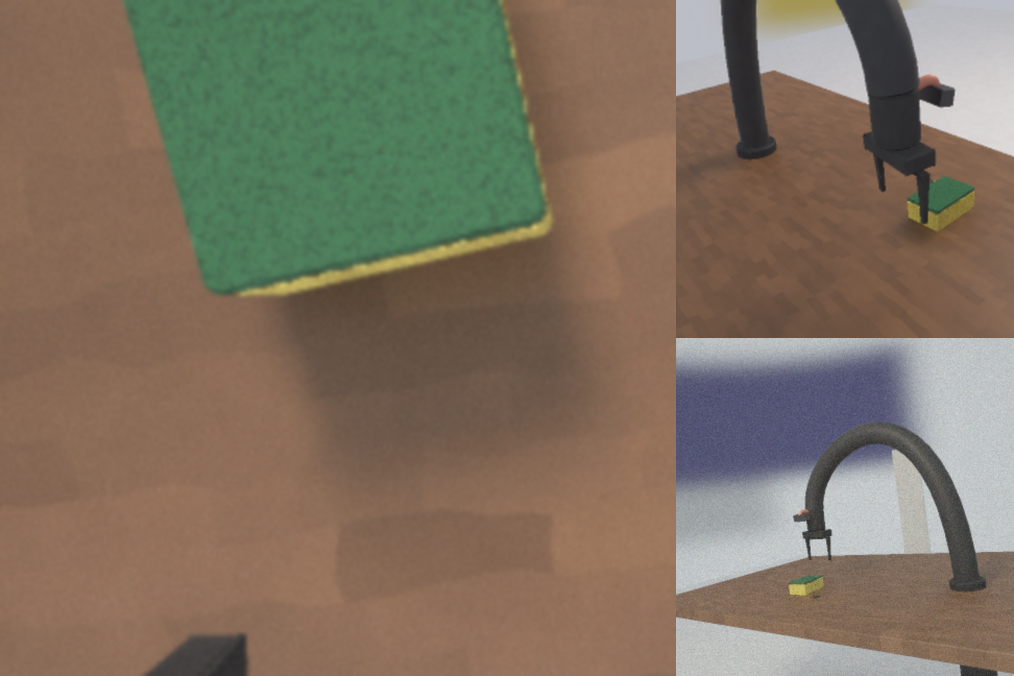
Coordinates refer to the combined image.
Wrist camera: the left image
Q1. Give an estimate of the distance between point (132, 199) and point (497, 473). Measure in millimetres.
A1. Estimated: 95 millimetres.

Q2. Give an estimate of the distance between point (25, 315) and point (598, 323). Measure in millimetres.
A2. Estimated: 122 millimetres.

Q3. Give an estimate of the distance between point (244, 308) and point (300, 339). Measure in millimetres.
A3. Estimated: 13 millimetres.

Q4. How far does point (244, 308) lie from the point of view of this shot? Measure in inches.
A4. Somewhere near 8.8 inches.

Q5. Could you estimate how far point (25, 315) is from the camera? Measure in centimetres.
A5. The depth is 23.4 centimetres.

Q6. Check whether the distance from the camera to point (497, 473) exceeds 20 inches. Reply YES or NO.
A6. NO

